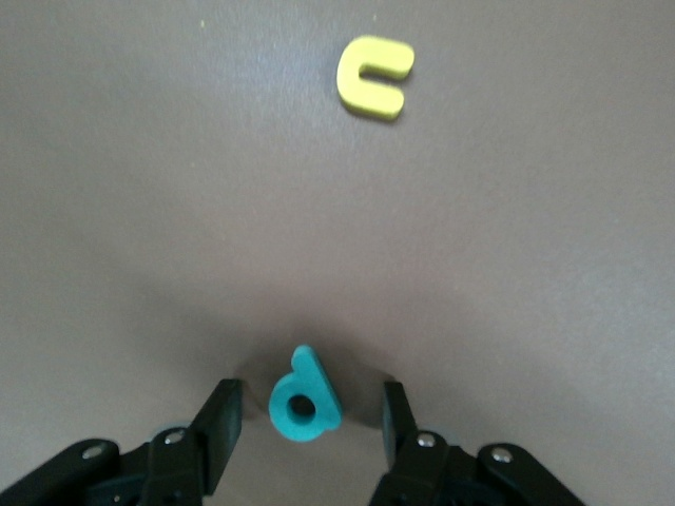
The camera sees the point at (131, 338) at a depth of 15.6 cm.
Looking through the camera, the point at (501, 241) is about 14.9 cm away.
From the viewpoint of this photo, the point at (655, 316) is 15.0 cm away.
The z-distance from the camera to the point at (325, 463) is 15.8 cm.
